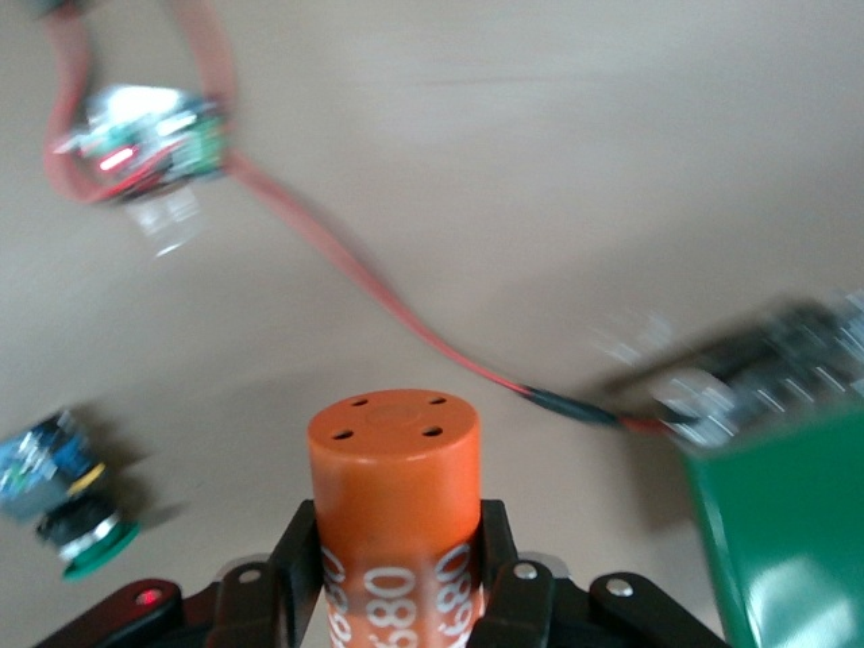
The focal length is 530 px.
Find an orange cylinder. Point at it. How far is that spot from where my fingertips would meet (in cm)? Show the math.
Where the fingertips would meet: pixel (403, 527), depth ≈ 16.4 cm
Orange cylinder: pixel (394, 455), depth ≈ 11.9 cm
Forward = object depth - fingertip depth = 11.9 - 16.4 = -4.5 cm
Right of the fingertips ≈ 0.1 cm
Down from the fingertips ≈ -3.4 cm
Total distance = √(forward² + right² + down²) = √((-4.5)² + 0.1² + (-3.4)²) = 5.6 cm
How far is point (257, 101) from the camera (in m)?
0.24
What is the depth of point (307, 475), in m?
0.29
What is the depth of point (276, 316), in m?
0.27
